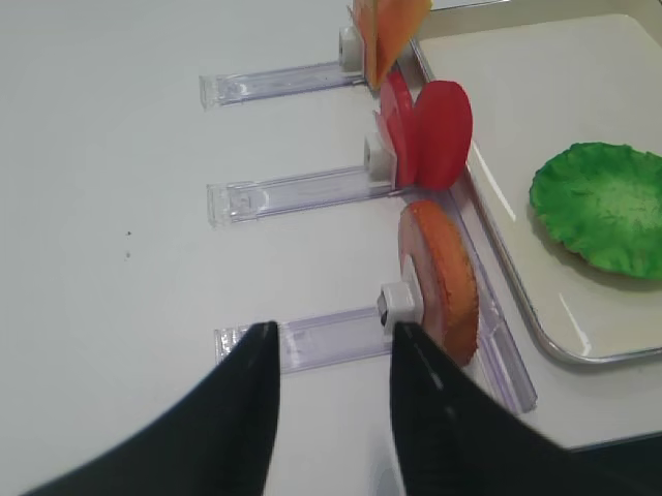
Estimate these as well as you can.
> Distance between the surface at column 337, row 127 and the surface at column 381, row 23 please
Estimated: 0.095m.
> Distance between the surface at column 591, row 360 and the surface at column 99, row 181 please
Estimated: 0.379m.
> Distance between the surface at column 603, row 284 and the surface at column 435, row 316 please
Estimated: 0.155m.
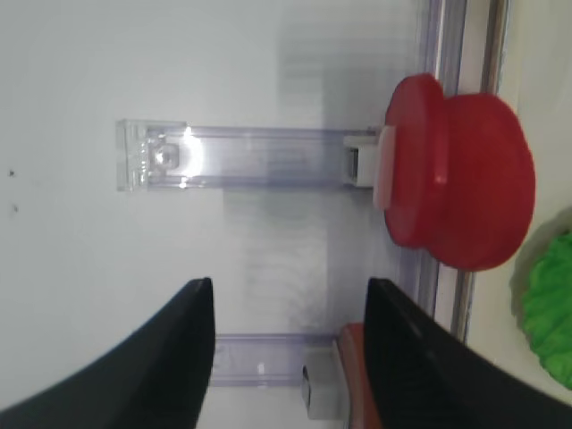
> Distance between the surface at column 103, row 307 and the surface at column 280, row 64 please
Estimated: 0.177m.
> Distance between the surface at column 59, row 411 and the surface at column 490, row 262 please
Estimated: 0.179m.
> Distance between the surface at column 338, row 375 and the surface at column 247, row 15 please
Estimated: 0.200m.
